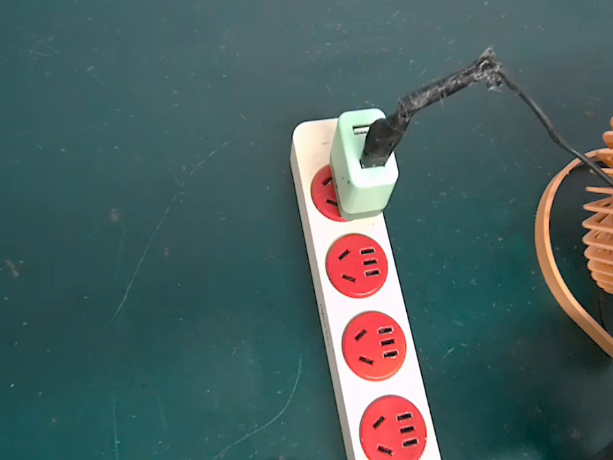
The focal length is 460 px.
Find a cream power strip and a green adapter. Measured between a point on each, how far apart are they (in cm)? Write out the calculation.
Cream power strip: at (376, 347), depth ~ 25.2 cm
Green adapter: at (359, 174), depth ~ 23.1 cm
Gap in the image plane ~ 8.4 cm
Depth gap = 25.2 - 23.1 = 2.1 cm
Total distance = sqrt(gap in the image plane**2 + depth gap**2) = sqrt(8.4**2 + 2.1**2) = 8.7 cm
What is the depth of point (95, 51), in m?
0.310
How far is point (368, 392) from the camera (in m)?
0.247
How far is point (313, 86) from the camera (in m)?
0.326
